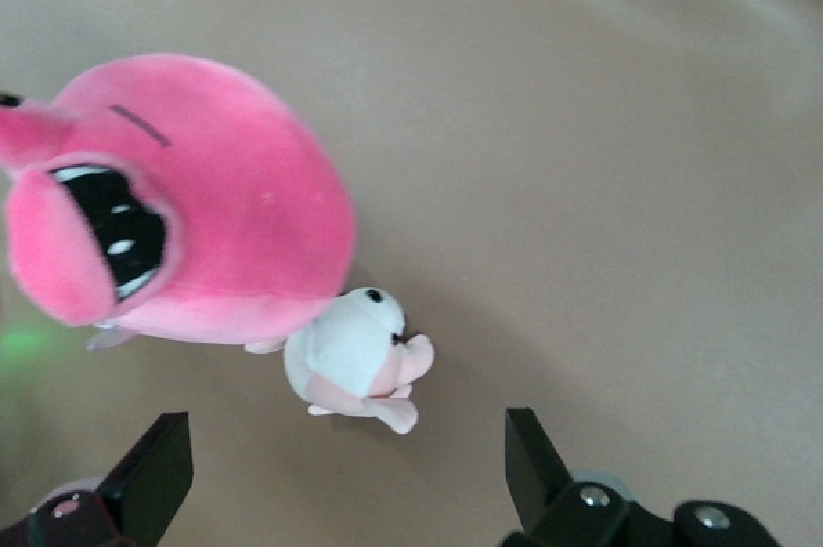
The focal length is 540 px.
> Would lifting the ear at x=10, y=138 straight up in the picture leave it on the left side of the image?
yes
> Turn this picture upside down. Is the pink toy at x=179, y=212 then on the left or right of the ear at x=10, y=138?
left
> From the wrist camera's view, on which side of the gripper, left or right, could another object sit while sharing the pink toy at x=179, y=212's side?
left
